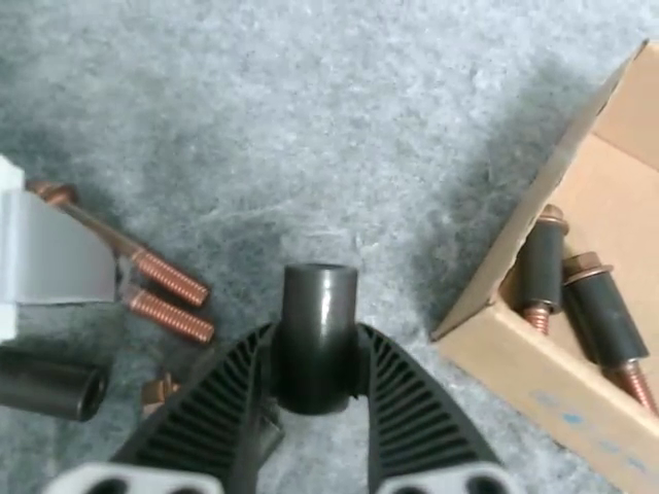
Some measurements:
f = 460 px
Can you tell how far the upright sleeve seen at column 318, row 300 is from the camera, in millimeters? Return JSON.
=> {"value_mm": 120}
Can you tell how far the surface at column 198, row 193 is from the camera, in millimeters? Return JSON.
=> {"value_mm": 184}
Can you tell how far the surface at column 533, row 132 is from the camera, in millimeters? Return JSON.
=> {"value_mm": 223}
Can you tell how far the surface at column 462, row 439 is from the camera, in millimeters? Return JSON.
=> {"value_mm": 82}
